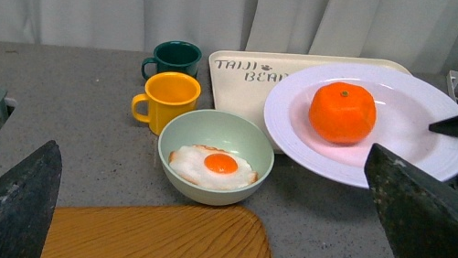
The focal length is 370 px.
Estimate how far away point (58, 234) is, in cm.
36.5
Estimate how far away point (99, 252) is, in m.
0.349
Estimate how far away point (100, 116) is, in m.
0.549
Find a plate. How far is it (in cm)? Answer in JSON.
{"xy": [410, 104], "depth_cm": 45.3}
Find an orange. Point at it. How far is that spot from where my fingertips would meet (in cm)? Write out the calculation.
Where the fingertips would meet: pixel (213, 154), depth ≈ 10.2 cm
Orange: pixel (343, 110), depth ≈ 41.9 cm
Ahead = object depth − fingertip depth = 41.9 − 10.2 = 31.7 cm
Right of the fingertips ≈ 18.2 cm
Down from the fingertips ≈ 0.8 cm
Total distance = √(ahead² + right² + down²) = √(31.7² + 18.2² + 0.8²) = 36.6 cm
